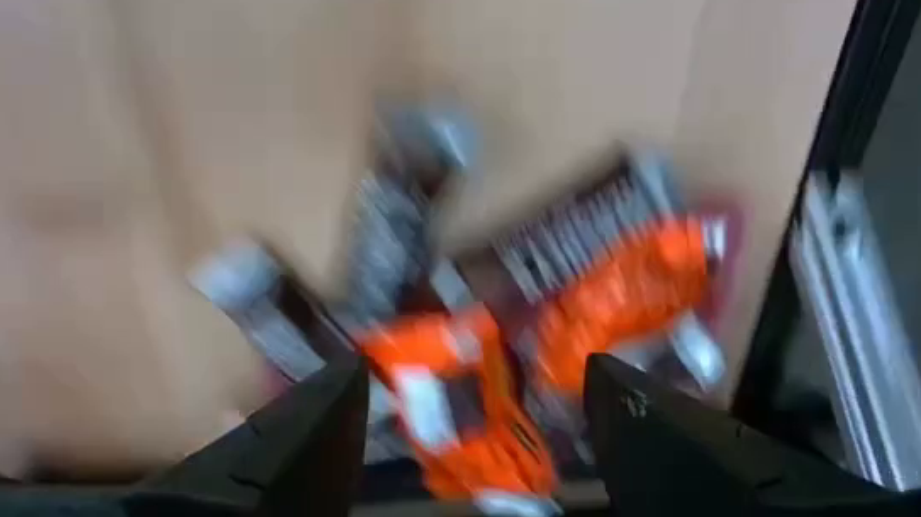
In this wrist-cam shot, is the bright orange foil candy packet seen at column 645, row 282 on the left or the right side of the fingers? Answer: Right
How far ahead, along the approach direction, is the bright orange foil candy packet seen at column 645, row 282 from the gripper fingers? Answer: Around 7.2 centimetres
